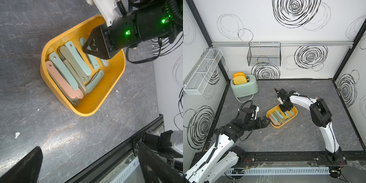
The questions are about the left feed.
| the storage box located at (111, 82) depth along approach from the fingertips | 20.3 cm |
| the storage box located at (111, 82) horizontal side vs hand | right |
